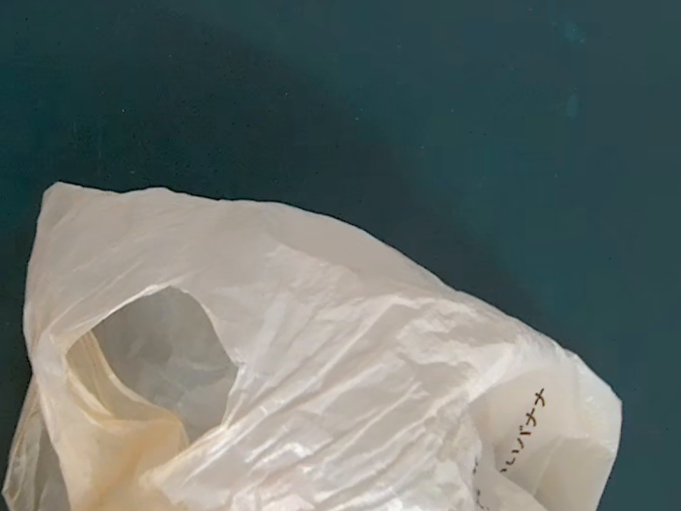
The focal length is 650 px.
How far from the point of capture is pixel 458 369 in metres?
0.216

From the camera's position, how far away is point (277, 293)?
191mm

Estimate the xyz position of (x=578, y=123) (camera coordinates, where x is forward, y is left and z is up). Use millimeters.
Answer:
(446, -141, 76)

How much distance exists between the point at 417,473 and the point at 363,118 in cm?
19.2

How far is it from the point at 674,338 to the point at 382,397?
0.390 m

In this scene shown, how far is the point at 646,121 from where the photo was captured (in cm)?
48.9

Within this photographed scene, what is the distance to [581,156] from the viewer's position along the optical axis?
0.449m

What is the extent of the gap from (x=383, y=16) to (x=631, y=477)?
34.9cm

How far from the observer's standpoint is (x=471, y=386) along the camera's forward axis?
0.218 m

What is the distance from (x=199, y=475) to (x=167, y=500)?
0.039 feet

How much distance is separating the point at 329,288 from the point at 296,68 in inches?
6.03

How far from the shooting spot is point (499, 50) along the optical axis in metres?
0.402

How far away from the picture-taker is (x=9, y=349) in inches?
9.38

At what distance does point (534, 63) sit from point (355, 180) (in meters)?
0.148

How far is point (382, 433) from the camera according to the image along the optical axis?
0.198 meters

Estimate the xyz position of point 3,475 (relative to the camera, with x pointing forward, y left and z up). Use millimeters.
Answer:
(238, 136, -84)

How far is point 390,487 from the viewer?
0.196 meters

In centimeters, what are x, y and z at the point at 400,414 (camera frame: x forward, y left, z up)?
(20.1, -1.6, -4.5)
